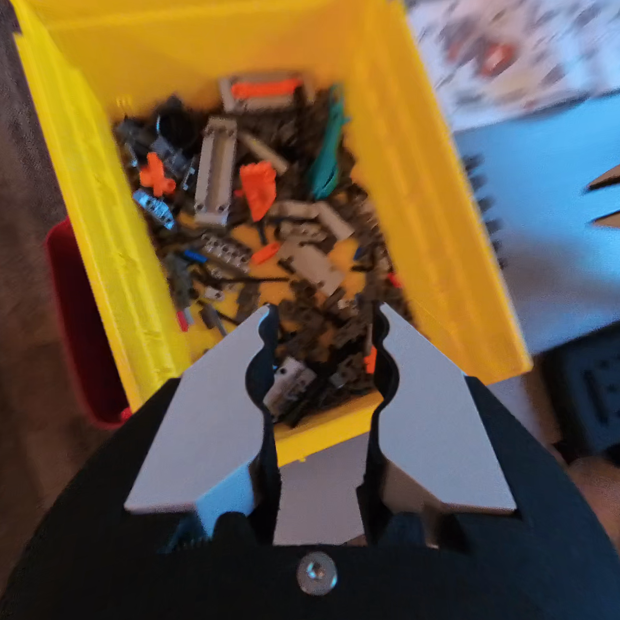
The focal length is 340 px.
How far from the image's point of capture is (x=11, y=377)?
2.863 feet

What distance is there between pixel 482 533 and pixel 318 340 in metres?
0.22

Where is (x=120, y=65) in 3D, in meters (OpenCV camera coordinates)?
(-0.122, -0.157, 0.244)

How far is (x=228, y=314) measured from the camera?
27.5 cm

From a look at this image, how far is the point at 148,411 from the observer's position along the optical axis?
0.274 ft

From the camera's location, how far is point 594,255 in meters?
0.34

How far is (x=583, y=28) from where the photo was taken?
37.3cm

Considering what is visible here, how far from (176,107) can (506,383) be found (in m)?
0.36

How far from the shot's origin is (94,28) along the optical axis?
22.1 centimetres

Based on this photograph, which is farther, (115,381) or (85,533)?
(115,381)

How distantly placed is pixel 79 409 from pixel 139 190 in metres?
0.84

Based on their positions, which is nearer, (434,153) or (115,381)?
(434,153)

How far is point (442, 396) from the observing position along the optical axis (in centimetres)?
8.3

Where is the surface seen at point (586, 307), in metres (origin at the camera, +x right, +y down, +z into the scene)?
(0.278, 0.000, 0.326)

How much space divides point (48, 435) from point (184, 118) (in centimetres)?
93.1

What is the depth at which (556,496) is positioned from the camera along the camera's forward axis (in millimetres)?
58
